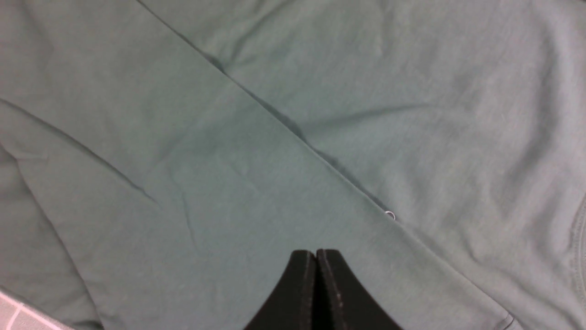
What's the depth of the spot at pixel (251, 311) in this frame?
Measured from the camera, the spot at pixel (251, 311) is 29.1cm away.
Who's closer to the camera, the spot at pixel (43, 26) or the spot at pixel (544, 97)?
Between the spot at pixel (43, 26) and the spot at pixel (544, 97), the one more in the foreground is the spot at pixel (544, 97).
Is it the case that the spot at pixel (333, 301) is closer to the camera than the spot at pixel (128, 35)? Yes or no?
yes
